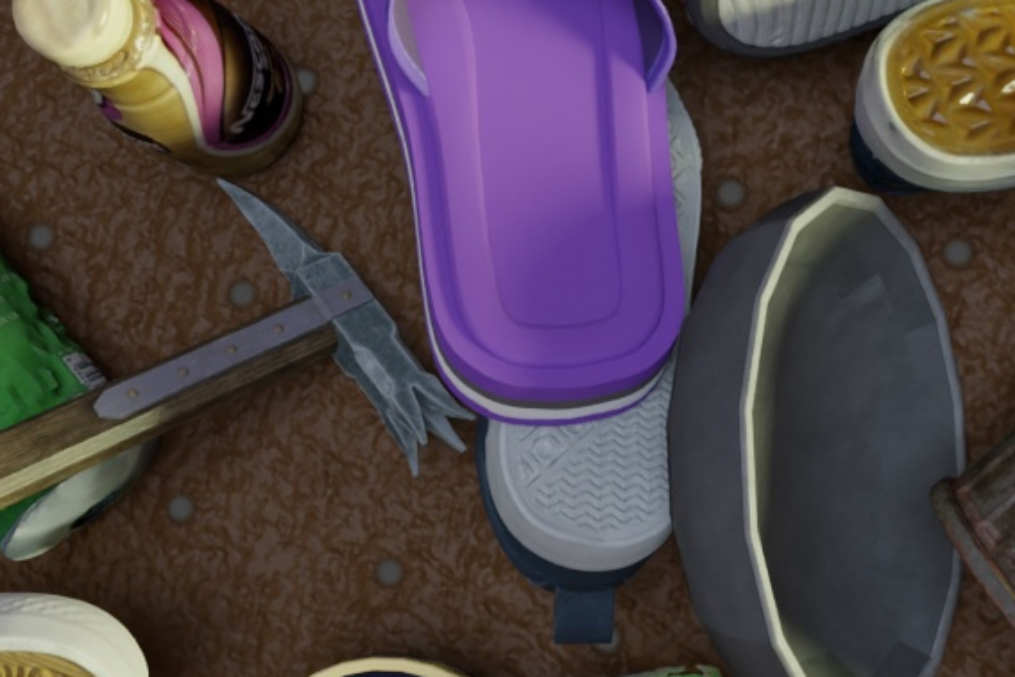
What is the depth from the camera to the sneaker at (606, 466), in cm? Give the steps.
Opposite edges: (670, 88), (613, 645)
Real span across the line of sight ≈ 20.3 cm
Span in the image = √((670 - 613)² + (645 - 88)²) = 560 px
Focal length ≈ 1640 px
Distance = focal length · real span / span in the image = 1640 · 20.3 / 560 = 59.5 cm
